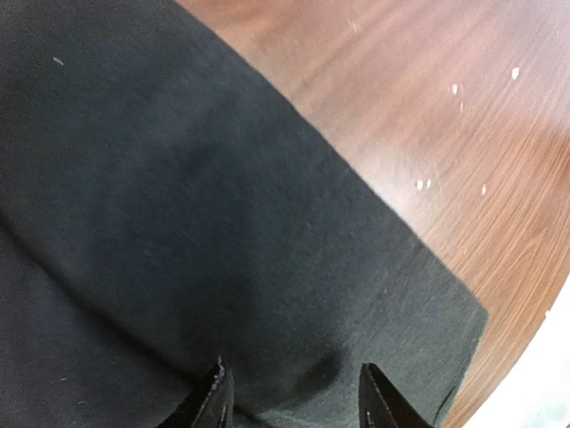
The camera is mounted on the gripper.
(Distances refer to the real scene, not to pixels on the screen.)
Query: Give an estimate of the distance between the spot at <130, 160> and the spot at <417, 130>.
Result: 101 millimeters
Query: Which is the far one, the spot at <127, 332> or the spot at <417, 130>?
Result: the spot at <417, 130>
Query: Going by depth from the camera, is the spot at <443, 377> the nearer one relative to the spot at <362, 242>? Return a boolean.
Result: false
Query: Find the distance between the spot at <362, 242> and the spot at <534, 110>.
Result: 146 millimeters
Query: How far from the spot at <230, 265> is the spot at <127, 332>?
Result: 41 millimeters
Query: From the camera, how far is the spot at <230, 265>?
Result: 91 millimeters
